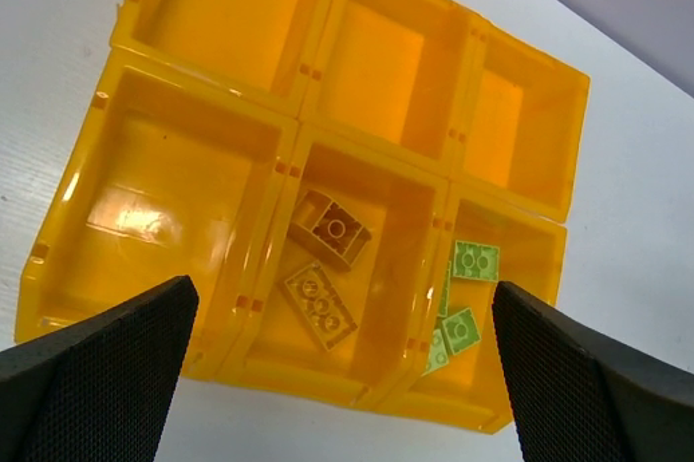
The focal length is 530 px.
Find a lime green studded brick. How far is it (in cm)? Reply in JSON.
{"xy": [476, 260], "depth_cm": 46.1}
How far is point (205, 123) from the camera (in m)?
0.357
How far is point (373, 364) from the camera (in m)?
0.392
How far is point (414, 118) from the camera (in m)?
0.451
